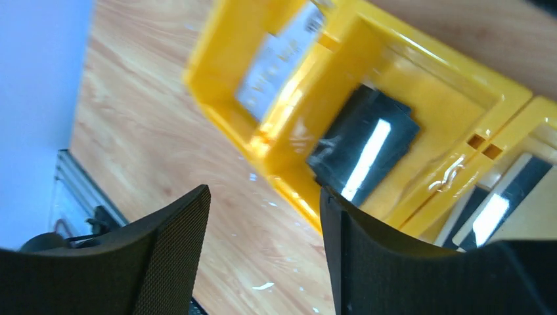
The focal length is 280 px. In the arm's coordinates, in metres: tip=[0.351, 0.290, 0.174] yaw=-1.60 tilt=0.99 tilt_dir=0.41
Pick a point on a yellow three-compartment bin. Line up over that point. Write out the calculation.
Yellow three-compartment bin: at (465, 101)
Where the gripper would land: (351, 175)
Gap right in the picture ≈ 0.090 m
Gap up in the picture ≈ 0.062 m
Picture right, in the arm's axes = (cos(yaw), sin(yaw)) = (cos(-1.60), sin(-1.60)) = (-0.029, -1.000)
Picture up, in the arm's axes = (-sin(yaw), cos(yaw)) = (1.000, -0.029)
Move = gap right · picture right + gap up · picture up = 0.090 · (-0.029, -1.000) + 0.062 · (1.000, -0.029) = (0.059, -0.092) m
New position = tip + move = (0.351, 0.290) + (0.059, -0.092) = (0.410, 0.198) m
Distance to move = √(0.059² + (-0.092)²) = 0.109 m
Lined up before the move (within 0.02 m)? 0.109 ≥ 0.02, so no
